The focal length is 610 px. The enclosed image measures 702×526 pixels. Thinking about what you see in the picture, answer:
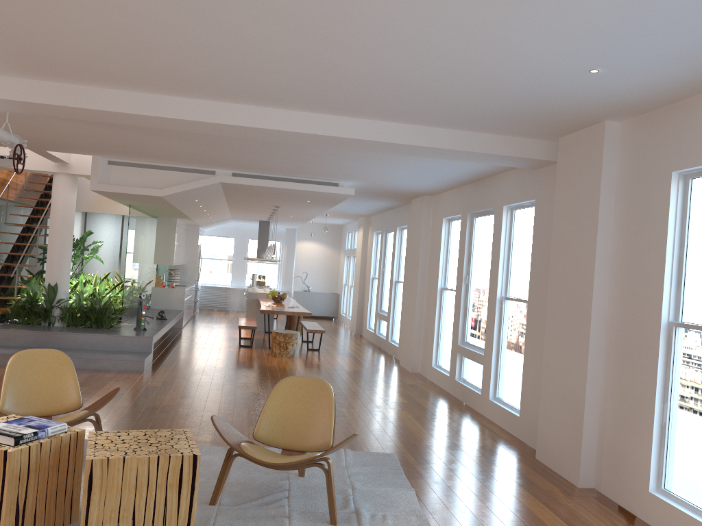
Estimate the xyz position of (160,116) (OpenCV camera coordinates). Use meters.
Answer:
(-1.52, -1.17, 4.86)

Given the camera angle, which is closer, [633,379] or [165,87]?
[633,379]

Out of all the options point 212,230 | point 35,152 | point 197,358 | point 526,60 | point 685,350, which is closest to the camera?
point 526,60

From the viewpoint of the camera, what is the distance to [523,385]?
5883mm

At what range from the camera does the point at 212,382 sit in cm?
744

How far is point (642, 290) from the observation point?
425 centimetres

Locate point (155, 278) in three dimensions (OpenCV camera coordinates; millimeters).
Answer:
(-4179, 329, 12981)

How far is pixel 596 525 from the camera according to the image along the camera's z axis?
391 centimetres

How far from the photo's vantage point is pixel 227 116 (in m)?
4.95

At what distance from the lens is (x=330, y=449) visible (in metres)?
3.58

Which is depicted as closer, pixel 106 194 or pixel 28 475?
pixel 28 475

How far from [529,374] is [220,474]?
322cm

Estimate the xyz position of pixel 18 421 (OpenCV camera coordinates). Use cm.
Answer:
(-181, 86, 331)

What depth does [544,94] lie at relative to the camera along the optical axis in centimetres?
410

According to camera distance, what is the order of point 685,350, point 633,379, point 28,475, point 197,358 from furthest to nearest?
1. point 197,358
2. point 633,379
3. point 685,350
4. point 28,475

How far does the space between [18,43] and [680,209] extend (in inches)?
174

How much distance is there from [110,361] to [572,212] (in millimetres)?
5813

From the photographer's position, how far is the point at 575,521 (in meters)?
3.95

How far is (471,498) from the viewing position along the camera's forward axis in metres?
4.21

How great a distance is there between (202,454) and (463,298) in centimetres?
409

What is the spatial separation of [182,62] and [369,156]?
270cm

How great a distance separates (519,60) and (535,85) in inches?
19.3
